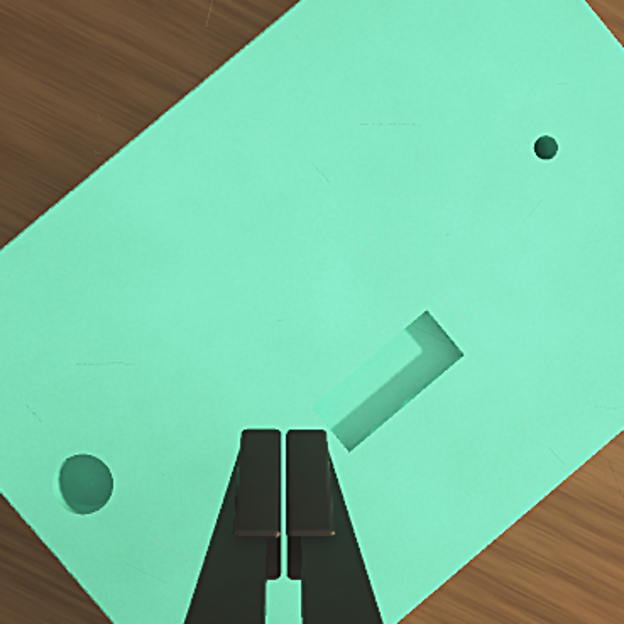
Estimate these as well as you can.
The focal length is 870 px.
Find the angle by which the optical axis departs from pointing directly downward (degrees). Approximately 4 deg
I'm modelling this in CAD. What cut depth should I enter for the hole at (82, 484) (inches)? Approximately 0.4 in
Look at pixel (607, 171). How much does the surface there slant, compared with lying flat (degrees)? Approximately 0 deg
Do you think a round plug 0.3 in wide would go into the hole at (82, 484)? Yes
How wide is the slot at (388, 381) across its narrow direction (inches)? Approximately 0.5 in
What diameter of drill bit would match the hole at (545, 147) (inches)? Approximately 0.2 in
